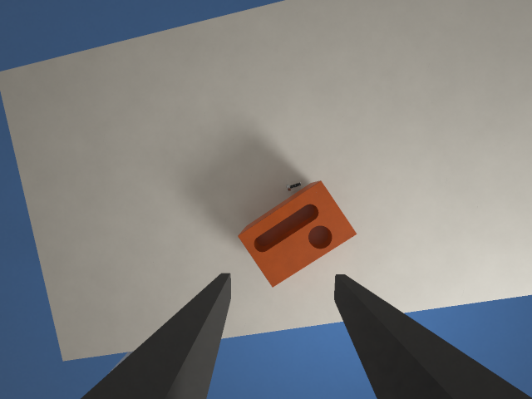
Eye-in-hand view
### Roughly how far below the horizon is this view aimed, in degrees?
86 deg

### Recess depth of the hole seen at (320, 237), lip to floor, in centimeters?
1.9 centimetres

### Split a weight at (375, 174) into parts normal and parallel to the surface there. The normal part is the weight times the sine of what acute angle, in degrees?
90 deg

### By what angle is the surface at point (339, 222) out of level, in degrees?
0 deg

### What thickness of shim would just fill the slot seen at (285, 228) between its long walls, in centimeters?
2.2 centimetres

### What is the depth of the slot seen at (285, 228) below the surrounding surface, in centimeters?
2.9 centimetres

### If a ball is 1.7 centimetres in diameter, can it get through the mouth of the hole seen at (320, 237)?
yes

